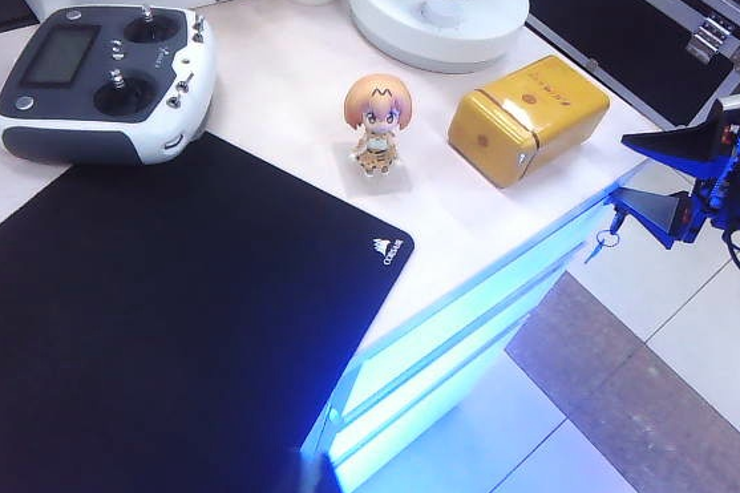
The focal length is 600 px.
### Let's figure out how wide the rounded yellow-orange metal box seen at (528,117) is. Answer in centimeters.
9.1

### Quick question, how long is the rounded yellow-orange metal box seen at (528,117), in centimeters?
14.6

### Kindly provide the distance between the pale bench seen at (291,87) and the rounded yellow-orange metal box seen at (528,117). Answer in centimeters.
23.2

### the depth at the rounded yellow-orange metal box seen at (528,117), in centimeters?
54.2

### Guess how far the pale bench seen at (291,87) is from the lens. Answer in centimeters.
60.2

